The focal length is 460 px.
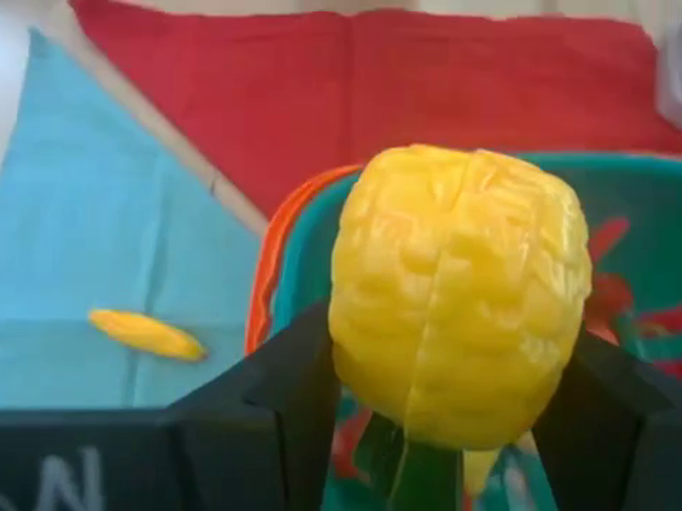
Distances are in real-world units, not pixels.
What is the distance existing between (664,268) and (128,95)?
14.02 inches

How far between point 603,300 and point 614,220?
5.4cm

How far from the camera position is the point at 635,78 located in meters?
0.316

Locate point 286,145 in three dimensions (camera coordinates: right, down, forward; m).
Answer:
(-0.035, -0.073, 0.311)

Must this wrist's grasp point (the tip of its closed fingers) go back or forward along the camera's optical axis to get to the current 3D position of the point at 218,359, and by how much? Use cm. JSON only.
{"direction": "forward", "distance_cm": 15.7}

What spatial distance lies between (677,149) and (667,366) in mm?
155

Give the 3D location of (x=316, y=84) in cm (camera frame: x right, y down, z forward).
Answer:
(-1.7, -12.0, 32.7)

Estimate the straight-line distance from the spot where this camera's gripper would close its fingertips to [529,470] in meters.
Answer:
0.173

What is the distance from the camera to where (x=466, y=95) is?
1.046 ft

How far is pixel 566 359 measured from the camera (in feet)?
0.240

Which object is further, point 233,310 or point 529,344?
point 233,310

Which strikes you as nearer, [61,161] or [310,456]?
[310,456]

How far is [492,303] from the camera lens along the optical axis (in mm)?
69

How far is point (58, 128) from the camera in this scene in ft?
1.070

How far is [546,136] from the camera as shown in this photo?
306mm

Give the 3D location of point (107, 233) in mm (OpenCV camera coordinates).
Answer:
(-143, -14, 296)

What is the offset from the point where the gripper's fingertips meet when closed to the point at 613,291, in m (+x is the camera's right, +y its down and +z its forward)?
(0.133, 0.002, 0.139)

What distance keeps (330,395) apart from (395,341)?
2.4 centimetres

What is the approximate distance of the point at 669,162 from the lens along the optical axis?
18.3 centimetres

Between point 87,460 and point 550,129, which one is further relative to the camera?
point 550,129

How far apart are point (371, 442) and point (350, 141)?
0.248 m

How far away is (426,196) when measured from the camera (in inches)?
3.03

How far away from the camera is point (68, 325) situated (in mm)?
277

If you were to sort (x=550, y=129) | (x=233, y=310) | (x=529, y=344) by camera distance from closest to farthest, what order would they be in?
(x=529, y=344) → (x=233, y=310) → (x=550, y=129)

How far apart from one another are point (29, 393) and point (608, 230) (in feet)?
1.052

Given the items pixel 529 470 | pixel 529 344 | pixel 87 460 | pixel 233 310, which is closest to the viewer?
pixel 87 460

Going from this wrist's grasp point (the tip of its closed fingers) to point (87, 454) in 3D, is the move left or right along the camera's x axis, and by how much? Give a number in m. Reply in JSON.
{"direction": "left", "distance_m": 0.039}
